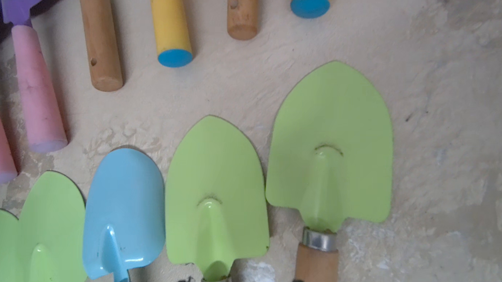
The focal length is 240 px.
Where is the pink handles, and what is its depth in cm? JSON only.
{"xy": [34, 96], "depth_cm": 19.8}
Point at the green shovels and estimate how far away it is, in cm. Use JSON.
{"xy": [216, 190], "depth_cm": 17.5}
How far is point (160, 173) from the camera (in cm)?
19.0
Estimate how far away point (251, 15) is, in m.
0.166
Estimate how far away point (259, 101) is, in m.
0.177
